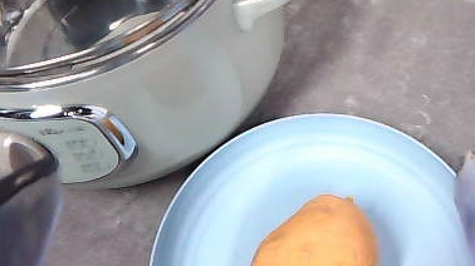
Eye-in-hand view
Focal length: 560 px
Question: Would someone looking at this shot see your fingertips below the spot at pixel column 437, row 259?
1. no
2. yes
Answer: 1

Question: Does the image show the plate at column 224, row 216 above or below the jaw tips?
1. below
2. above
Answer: 1

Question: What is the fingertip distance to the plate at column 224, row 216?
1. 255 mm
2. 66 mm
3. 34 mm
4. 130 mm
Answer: 1

